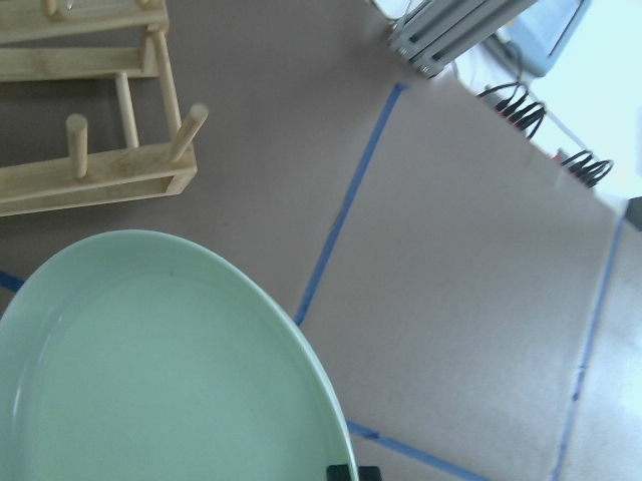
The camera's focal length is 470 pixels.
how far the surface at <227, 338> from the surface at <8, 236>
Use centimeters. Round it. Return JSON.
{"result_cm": 25}

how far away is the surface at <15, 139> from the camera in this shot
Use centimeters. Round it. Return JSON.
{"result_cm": 36}

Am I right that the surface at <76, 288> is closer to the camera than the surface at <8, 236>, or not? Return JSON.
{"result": true}

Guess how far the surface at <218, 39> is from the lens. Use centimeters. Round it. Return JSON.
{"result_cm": 46}

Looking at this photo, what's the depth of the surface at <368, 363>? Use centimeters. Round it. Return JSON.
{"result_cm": 49}

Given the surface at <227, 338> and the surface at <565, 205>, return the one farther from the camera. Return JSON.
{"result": "surface at <565, 205>"}

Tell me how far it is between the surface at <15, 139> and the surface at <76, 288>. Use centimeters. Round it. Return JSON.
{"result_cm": 22}

